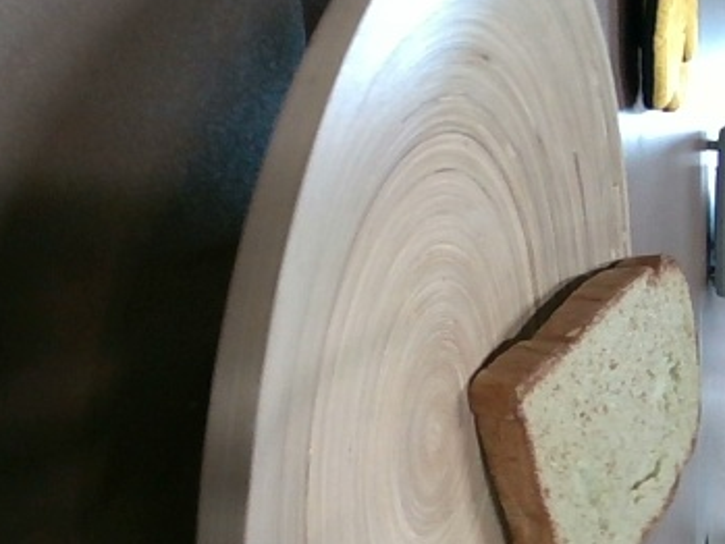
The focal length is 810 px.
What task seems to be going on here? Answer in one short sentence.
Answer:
The gripper seems to be picking up or placing a slice of bread.
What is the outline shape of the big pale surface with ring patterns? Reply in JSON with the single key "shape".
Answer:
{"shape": "round"}
how far between the plate at (414, 322) and the bread at (601, 434)
Answer:
about 11.5cm
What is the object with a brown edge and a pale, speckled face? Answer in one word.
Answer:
Bread
